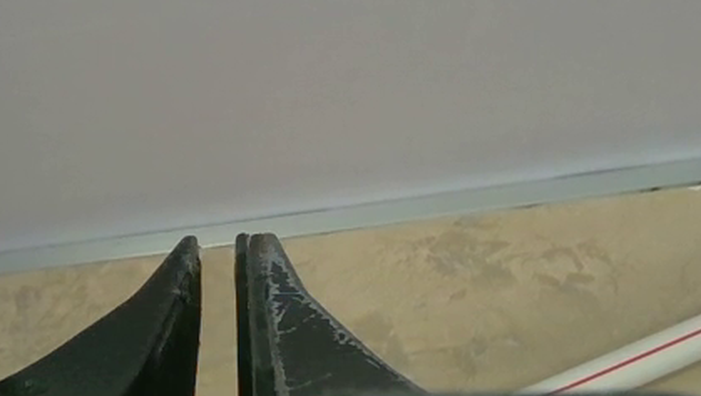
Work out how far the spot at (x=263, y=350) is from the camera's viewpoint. 8.8 centimeters
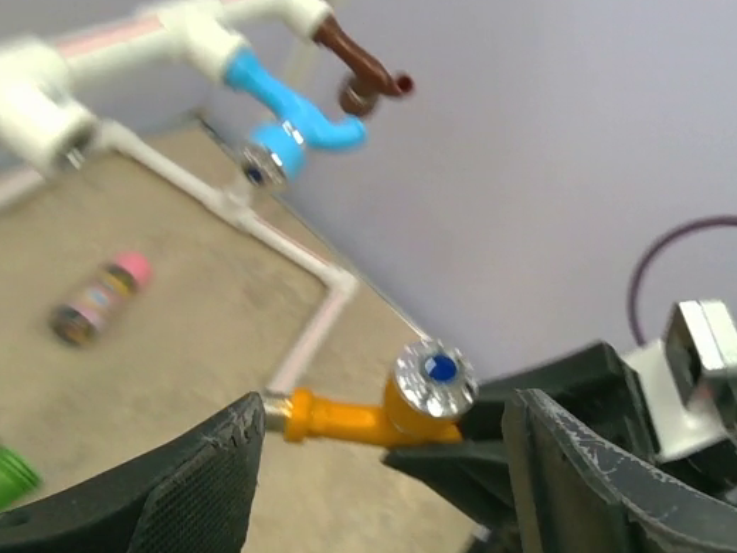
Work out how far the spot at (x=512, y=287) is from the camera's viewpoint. 83.9 centimeters
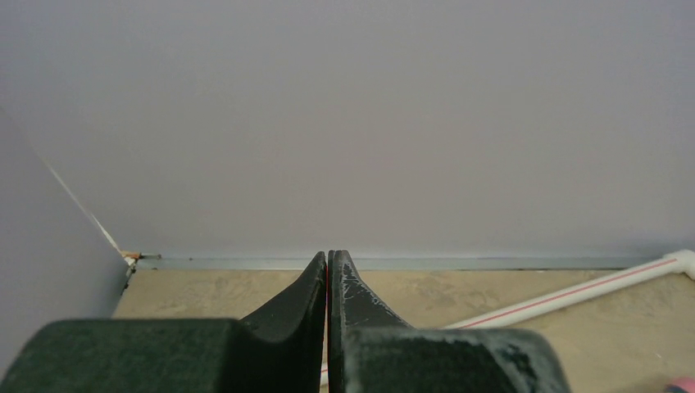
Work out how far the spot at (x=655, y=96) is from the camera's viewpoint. 39.0 centimeters
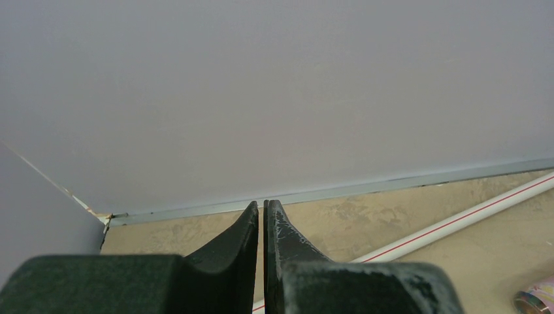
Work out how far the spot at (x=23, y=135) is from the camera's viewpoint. 43.0 centimeters
